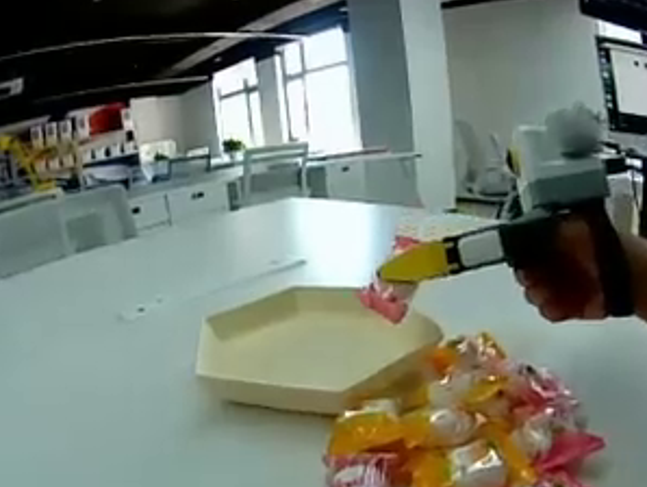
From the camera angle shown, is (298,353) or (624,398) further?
(298,353)

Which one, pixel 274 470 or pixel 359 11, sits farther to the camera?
pixel 359 11

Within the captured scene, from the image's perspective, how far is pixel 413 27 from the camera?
3.97 metres

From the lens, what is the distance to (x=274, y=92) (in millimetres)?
5860

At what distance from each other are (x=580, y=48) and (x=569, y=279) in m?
4.72

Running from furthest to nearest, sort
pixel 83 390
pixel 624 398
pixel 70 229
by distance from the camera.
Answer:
1. pixel 70 229
2. pixel 83 390
3. pixel 624 398

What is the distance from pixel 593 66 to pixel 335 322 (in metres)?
4.67

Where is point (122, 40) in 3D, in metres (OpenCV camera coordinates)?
(-2.304, -2.474, 4.645)

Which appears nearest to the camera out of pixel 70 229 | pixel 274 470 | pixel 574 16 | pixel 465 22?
pixel 274 470

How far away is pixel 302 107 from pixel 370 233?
5.23m

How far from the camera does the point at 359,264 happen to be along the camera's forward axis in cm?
66.9

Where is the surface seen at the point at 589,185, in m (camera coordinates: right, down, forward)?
(0.184, -0.047, 0.280)

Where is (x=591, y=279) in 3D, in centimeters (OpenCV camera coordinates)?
(19.3, 1.9, 28.9)

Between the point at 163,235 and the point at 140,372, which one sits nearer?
the point at 140,372

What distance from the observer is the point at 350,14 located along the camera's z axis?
14.213ft

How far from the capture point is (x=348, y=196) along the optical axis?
11.115ft

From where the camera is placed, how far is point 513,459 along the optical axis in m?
0.22

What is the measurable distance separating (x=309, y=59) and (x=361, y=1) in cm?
157.1

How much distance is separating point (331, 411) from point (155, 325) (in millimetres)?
306

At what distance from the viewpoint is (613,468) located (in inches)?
8.34

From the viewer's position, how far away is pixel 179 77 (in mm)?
6163

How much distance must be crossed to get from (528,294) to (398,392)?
0.417 feet

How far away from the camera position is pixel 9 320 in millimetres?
606
